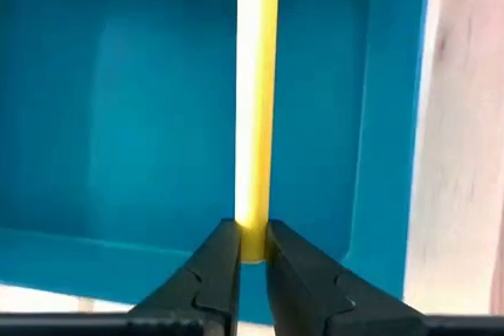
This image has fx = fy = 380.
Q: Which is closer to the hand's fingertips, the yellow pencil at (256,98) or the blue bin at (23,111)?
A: the yellow pencil
